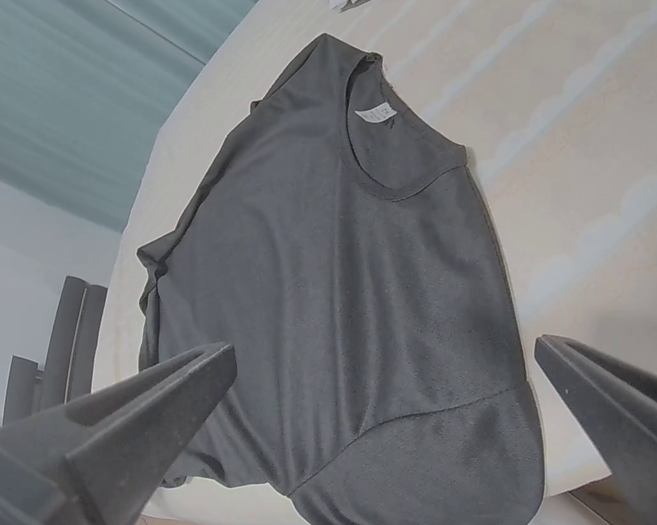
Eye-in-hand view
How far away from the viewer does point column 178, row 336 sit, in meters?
0.432
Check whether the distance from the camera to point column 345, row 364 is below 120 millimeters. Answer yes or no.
No.
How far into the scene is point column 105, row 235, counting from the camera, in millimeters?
2438
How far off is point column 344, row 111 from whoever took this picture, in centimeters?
28.9
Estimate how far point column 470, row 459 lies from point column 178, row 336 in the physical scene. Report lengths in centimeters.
39.0
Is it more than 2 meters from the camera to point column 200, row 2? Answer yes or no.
No.
